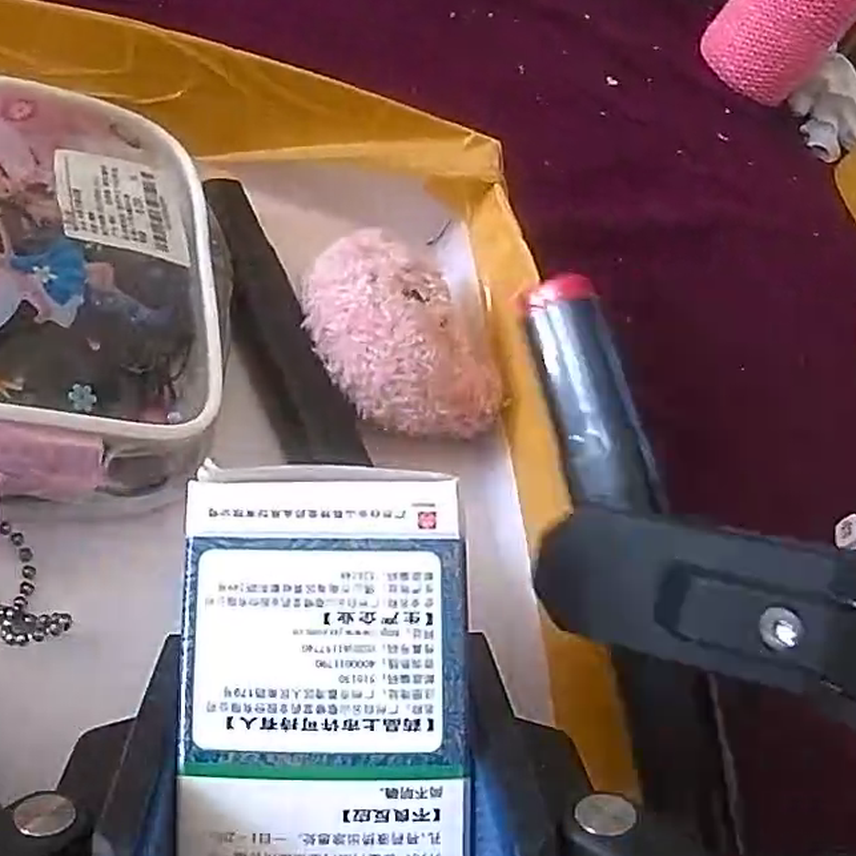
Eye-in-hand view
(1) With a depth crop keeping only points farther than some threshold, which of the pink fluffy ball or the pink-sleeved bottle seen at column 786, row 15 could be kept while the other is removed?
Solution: the pink-sleeved bottle
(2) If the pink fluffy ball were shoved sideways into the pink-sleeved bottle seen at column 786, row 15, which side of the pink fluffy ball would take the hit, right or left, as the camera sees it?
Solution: right
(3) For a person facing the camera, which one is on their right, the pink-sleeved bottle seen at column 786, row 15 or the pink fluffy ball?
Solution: the pink fluffy ball
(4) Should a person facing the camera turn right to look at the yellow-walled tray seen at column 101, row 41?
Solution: yes
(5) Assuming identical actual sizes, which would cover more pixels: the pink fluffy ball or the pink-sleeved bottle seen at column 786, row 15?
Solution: the pink fluffy ball
